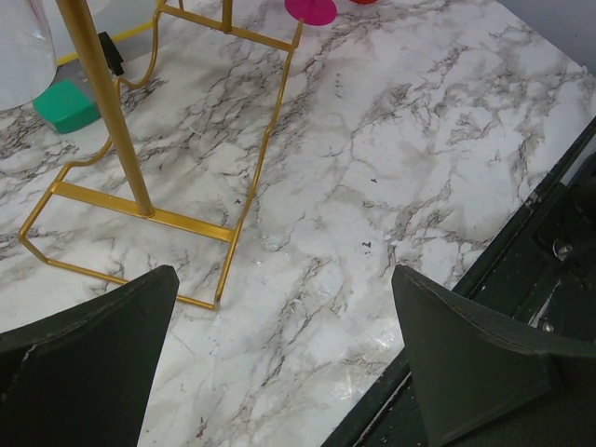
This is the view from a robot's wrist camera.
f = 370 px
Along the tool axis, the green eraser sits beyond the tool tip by 9 inches.
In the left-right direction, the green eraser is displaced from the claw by 9 inches to the left.
